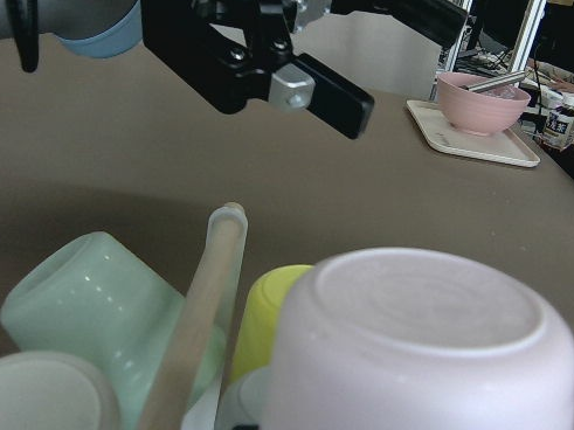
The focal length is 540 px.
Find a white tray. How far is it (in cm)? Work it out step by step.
Pixel: (504, 146)
Edge pixels: (416, 120), (538, 162)
Apparent span = sqrt((538 - 416)**2 + (162 - 120)**2) = 129 px
Actual span ~ 25.9 cm
Depth = focal length * actual span / apparent span = 540 * 25.9 / 129 = 108.4 cm
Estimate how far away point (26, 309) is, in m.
0.223
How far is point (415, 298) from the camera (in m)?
0.096
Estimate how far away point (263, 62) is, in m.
0.246
